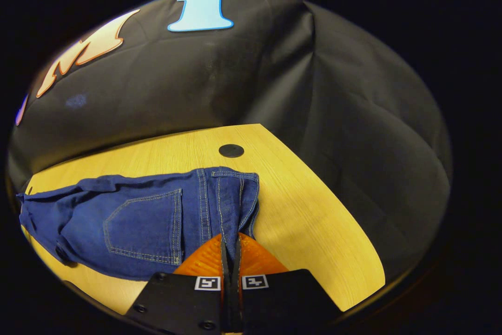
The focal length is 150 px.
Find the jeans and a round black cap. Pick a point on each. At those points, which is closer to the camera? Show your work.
Jeans: at (193, 209), depth ≈ 18.4 cm
Round black cap: at (231, 150), depth ≈ 34.1 cm
Compare the depths: 18.4 < 34.1
Answer: jeans
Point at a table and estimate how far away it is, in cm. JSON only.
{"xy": [305, 195], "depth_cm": 23.5}
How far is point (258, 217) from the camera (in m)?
0.203
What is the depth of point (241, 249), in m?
0.108
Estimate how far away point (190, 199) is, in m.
0.197
